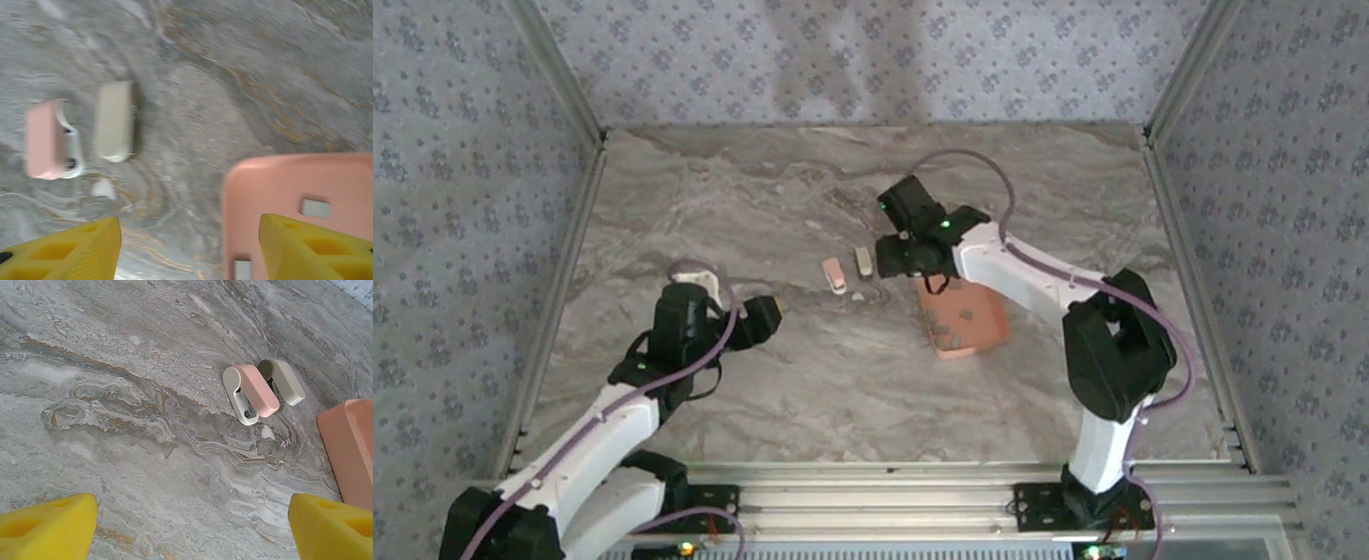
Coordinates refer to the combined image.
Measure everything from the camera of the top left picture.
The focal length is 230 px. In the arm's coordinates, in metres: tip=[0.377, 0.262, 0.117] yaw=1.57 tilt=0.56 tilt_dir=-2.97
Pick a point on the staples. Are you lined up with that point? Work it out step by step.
Staples: pixel (315, 208)
Spot straight below the gripper: (201, 195)
Error right in the image: about 0.088 m
Error up in the image: about -0.010 m
Image right, in the arm's axes = (cos(yaw), sin(yaw)) = (cos(1.57), sin(1.57)) = (0.001, 1.000)
Image up, in the arm's axes = (-sin(yaw), cos(yaw)) = (-1.000, 0.001)
Move = error right * image right + error up * image up = 0.088 * (0.001, 1.000) + (-0.010) * (-1.000, 0.001) = (0.010, 0.088) m
Goal = tip + move = (0.377, 0.262) + (0.010, 0.088) = (0.387, 0.350) m
Length of the move = sqrt(0.010^2 + 0.088^2) = 0.089 m
Lined up (within 0.02 m)? 0.089 >= 0.02, so no
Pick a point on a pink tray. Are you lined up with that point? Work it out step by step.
Pink tray: pixel (303, 181)
Spot straight below the gripper: (201, 195)
Error right in the image: about 0.082 m
Error up in the image: about 0.011 m
Image right, in the arm's axes = (cos(yaw), sin(yaw)) = (cos(1.57), sin(1.57)) = (0.001, 1.000)
Image up, in the arm's axes = (-sin(yaw), cos(yaw)) = (-1.000, 0.001)
Move = error right * image right + error up * image up = 0.082 * (0.001, 1.000) + 0.011 * (-1.000, 0.001) = (-0.011, 0.082) m
Goal = tip + move = (0.377, 0.262) + (-0.011, 0.082) = (0.366, 0.344) m
Length of the move = sqrt((-0.011)^2 + 0.082^2) = 0.083 m
Lined up (within 0.02 m)? 0.083 >= 0.02, so no
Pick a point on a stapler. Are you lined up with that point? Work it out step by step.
Stapler: pixel (49, 140)
Spot straight below the gripper: (201, 195)
Error right in the image: about -0.108 m
Error up in the image: about 0.045 m
Image right, in the arm's axes = (cos(yaw), sin(yaw)) = (cos(1.57), sin(1.57)) = (0.001, 1.000)
Image up, in the arm's axes = (-sin(yaw), cos(yaw)) = (-1.000, 0.001)
Move = error right * image right + error up * image up = -0.108 * (0.001, 1.000) + 0.045 * (-1.000, 0.001) = (-0.045, -0.108) m
Goal = tip + move = (0.377, 0.262) + (-0.045, -0.108) = (0.332, 0.154) m
Length of the move = sqrt((-0.045)^2 + (-0.108)^2) = 0.117 m
Lined up (within 0.02 m)? 0.117 >= 0.02, so no
